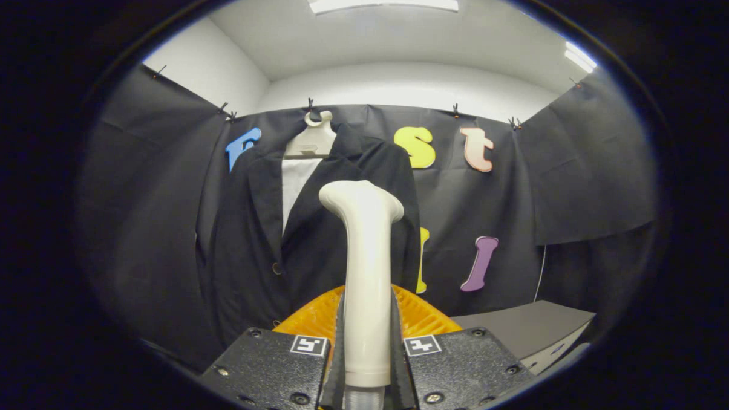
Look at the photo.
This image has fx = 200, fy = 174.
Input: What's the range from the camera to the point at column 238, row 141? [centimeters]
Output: 37.9cm
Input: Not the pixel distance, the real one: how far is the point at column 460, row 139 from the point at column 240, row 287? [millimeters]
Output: 431mm
